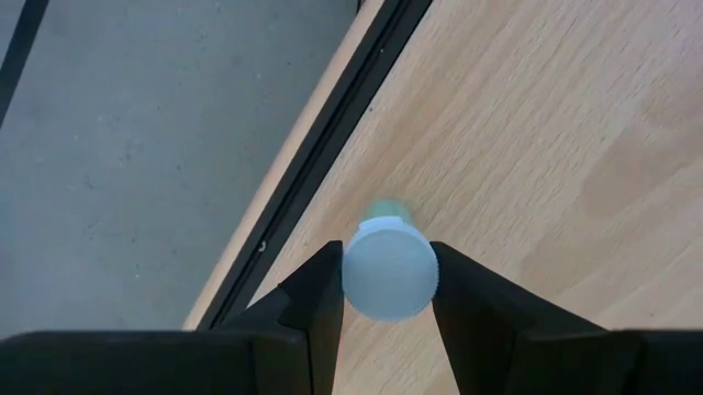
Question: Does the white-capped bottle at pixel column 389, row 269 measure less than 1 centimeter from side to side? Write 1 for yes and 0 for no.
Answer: 0

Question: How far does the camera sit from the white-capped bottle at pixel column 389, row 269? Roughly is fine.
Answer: 0.09 meters

